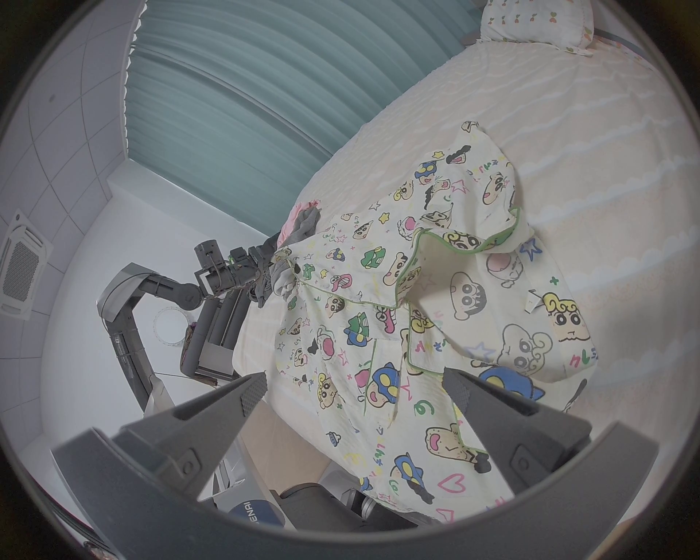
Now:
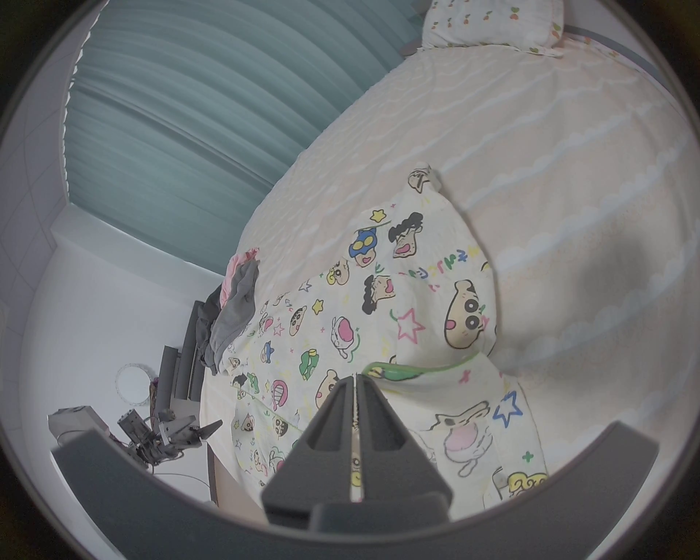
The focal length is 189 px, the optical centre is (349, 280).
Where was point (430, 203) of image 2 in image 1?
[476, 137]
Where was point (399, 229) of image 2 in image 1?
[454, 156]
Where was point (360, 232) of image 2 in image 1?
[423, 164]
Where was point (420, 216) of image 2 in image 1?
[469, 146]
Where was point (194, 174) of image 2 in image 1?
[258, 138]
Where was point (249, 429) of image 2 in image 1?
[296, 332]
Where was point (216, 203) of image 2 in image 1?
[276, 168]
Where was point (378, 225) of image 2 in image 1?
[438, 159]
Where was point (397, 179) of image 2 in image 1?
[453, 132]
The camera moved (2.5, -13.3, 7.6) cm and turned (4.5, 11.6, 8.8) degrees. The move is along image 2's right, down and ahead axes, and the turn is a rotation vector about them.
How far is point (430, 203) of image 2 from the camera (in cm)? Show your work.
Same point in image 1: (476, 137)
Lens distortion: too large to triangulate
Depth ≈ 16.6 cm
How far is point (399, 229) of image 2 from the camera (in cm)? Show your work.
Same point in image 1: (454, 156)
Lens distortion: too large to triangulate
Depth ≈ 19.8 cm
